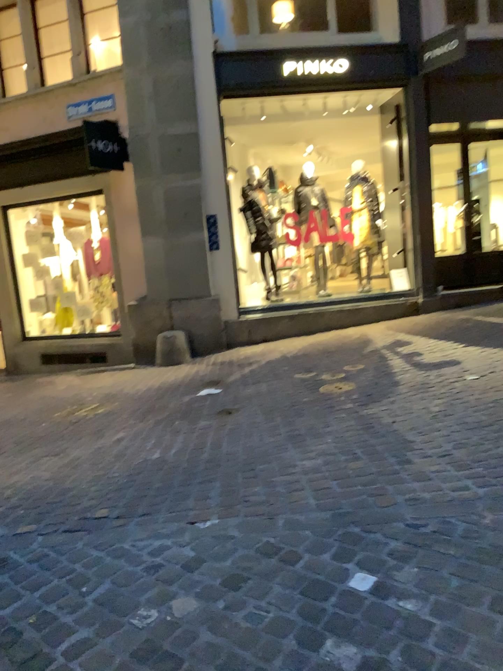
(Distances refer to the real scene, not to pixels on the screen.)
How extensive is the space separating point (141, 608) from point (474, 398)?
2571 mm

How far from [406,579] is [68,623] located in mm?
1140

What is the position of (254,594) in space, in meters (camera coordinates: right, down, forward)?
(0.01, 0.90, 1.88)

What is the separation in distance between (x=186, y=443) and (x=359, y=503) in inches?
60.5

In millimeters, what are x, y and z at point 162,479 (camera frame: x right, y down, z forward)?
(-473, 815, 2992)

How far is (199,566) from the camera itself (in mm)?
2088

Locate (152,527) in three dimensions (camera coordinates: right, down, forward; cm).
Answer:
(-43, 87, 244)

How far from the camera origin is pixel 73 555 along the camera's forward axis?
228 centimetres

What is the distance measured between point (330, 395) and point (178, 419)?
1.18 meters

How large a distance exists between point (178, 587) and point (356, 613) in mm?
640

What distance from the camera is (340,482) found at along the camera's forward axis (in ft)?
8.63

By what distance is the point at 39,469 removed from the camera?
3.46m

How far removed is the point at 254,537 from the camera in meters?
2.24

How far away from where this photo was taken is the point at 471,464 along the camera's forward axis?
8.65 feet

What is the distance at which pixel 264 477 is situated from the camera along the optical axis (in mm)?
2842

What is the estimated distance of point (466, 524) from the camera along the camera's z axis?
2111mm

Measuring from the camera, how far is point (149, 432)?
4023mm
